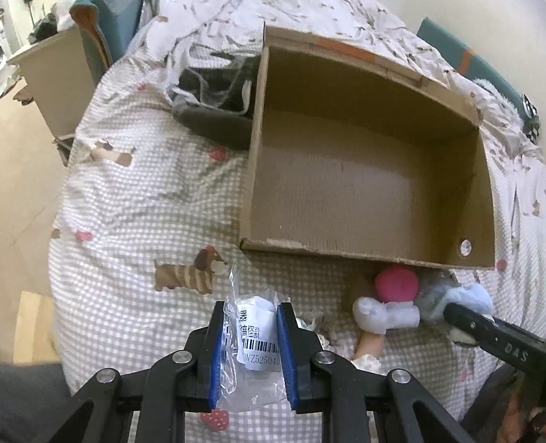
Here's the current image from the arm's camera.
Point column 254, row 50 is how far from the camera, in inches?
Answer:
19.4 in
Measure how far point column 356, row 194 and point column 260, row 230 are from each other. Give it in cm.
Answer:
12.3 cm
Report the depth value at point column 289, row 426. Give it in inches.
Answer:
6.2 in
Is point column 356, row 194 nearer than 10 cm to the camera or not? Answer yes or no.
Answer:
no
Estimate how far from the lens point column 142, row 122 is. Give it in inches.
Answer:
12.3 in
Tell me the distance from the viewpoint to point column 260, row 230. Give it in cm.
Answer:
26.4 cm
